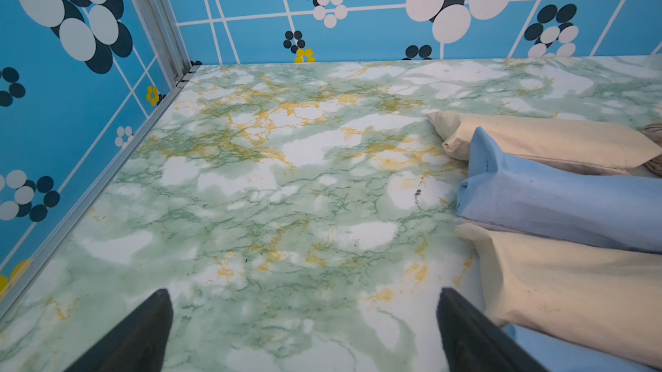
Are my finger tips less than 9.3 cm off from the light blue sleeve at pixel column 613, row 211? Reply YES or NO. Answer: NO
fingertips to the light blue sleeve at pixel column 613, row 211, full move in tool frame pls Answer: 20.8 cm right / 2.6 cm down / 7.9 cm forward
